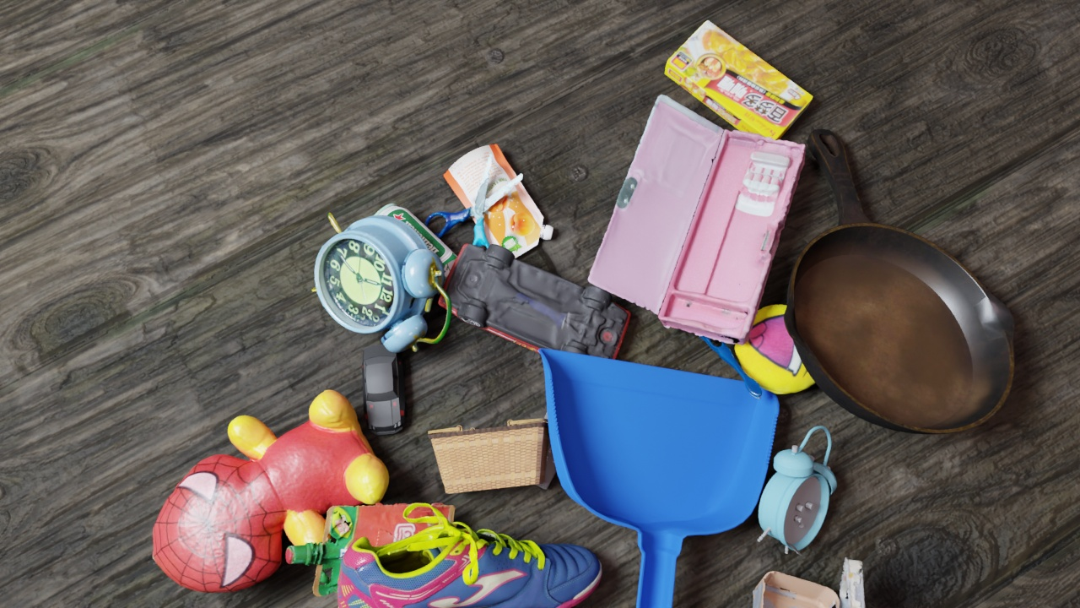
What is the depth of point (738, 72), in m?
0.86
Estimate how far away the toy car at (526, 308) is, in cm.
78.4
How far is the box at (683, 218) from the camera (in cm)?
80.5
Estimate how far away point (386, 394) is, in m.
0.76
